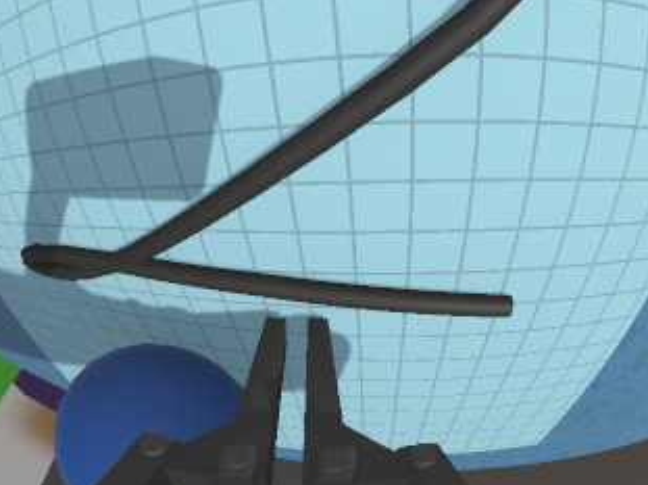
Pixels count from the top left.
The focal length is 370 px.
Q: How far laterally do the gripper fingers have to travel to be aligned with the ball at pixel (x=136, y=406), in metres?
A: 0.040 left
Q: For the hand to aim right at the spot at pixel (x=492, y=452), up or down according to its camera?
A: down
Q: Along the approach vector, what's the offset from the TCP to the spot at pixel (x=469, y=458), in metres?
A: 0.024
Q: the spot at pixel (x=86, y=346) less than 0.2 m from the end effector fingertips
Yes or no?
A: Yes
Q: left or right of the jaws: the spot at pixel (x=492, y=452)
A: right
